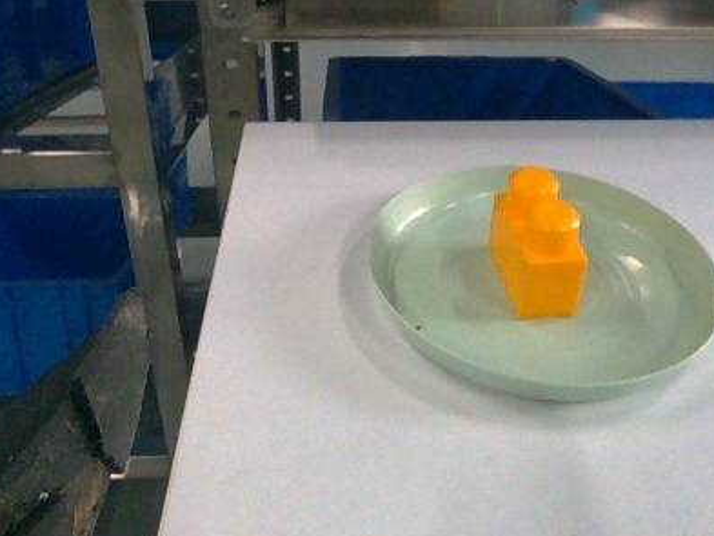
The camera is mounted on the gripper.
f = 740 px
Is the target, the orange-yellow block, left or right of where the fingers are? right
The green plate sideways from the fingers: how far? 136 millimeters to the right
After a 100 millimeters push forward along its pointing axis, is the end effector still shy of the orange-yellow block? Write 1 for yes and 0 for no. 1
